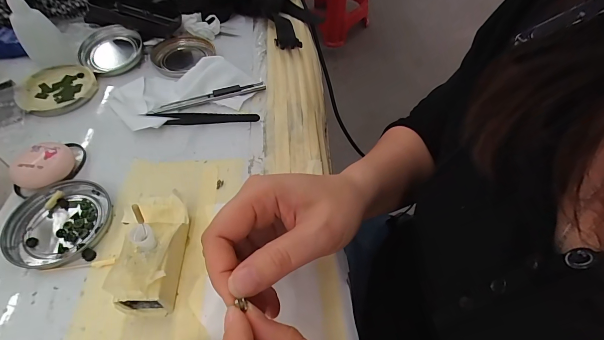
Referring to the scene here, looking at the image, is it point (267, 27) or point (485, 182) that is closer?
point (485, 182)

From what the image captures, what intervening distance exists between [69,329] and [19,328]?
3.4cm

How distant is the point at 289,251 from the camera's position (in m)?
0.169

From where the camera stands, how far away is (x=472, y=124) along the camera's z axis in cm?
20.9

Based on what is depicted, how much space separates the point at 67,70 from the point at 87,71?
0.082 feet

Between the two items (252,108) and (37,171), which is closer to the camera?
(37,171)

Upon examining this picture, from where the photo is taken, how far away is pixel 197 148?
0.321m

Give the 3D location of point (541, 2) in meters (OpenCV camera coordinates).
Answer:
(0.153, -0.107, 0.199)

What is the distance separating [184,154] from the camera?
0.317 meters

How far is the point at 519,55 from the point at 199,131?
0.285 metres

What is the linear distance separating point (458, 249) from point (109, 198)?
28.7cm

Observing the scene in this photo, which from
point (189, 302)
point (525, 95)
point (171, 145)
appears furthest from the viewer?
point (171, 145)

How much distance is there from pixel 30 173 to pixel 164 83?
164 mm

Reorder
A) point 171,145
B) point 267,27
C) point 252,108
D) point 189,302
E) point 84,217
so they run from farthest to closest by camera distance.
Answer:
point 267,27
point 252,108
point 171,145
point 84,217
point 189,302

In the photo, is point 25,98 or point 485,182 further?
point 25,98

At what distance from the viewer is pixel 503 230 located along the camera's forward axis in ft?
0.586

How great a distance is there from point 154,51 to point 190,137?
6.54 inches

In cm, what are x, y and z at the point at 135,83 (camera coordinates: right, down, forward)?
(-19.5, -10.1, 36.6)

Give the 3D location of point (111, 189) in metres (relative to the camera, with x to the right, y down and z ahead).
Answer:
(-0.175, 0.018, 0.287)

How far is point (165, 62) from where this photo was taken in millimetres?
405

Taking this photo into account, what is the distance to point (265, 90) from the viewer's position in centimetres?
37.0

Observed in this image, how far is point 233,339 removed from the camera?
0.453 ft

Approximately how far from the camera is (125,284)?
20.0 cm
